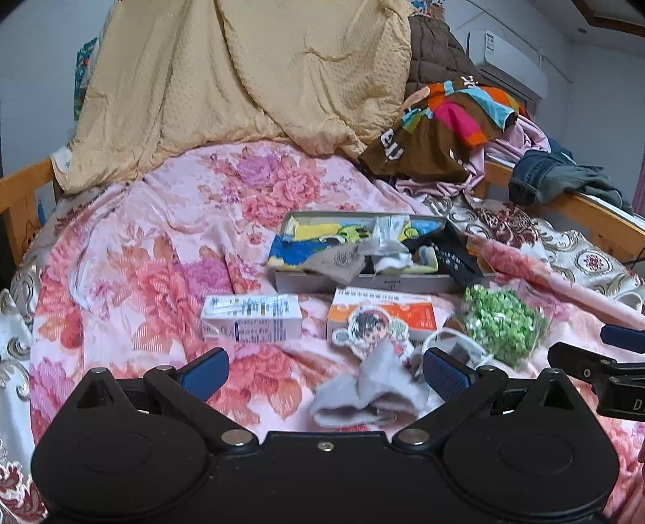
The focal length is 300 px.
Which one's further back, the crumpled grey cloth seen at x=370, y=392 or the orange carton seen at x=383, y=314?
[1] the orange carton [2] the crumpled grey cloth
-> 1
Which one's further back, the yellow-blue cloth seen at x=319, y=238 or the white carton seen at x=252, y=318?
[1] the white carton [2] the yellow-blue cloth
-> 2
Which one's further back, the grey-brown sock seen at x=338, y=262 or the green beaded bag seen at x=503, y=322?
[1] the grey-brown sock [2] the green beaded bag
-> 1
Which one's further back, the shallow grey box seen at x=363, y=282 or the spot at pixel x=350, y=416?
[1] the spot at pixel x=350, y=416 [2] the shallow grey box seen at x=363, y=282
-> 2
Which one's further back, the spot at pixel x=529, y=308 or the spot at pixel x=351, y=179?
[1] the spot at pixel x=529, y=308 [2] the spot at pixel x=351, y=179
-> 2
Which one's further back, the spot at pixel x=112, y=242 or the spot at pixel x=514, y=85?
[1] the spot at pixel x=514, y=85 [2] the spot at pixel x=112, y=242
-> 1
